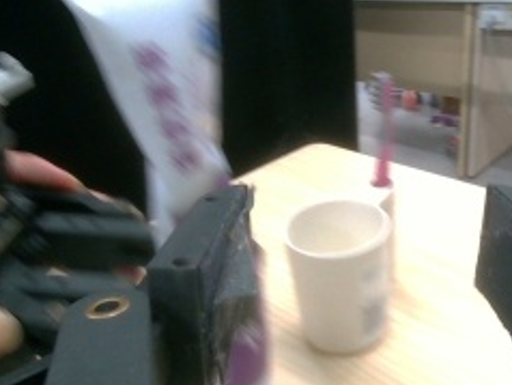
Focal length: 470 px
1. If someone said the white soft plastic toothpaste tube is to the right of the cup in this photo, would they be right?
no
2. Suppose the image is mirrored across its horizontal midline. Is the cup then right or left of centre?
right
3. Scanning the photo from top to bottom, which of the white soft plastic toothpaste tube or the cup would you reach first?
the white soft plastic toothpaste tube
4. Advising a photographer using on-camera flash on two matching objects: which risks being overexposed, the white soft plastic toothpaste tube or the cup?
the white soft plastic toothpaste tube
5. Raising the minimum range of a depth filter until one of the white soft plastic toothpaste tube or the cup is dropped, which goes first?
the white soft plastic toothpaste tube
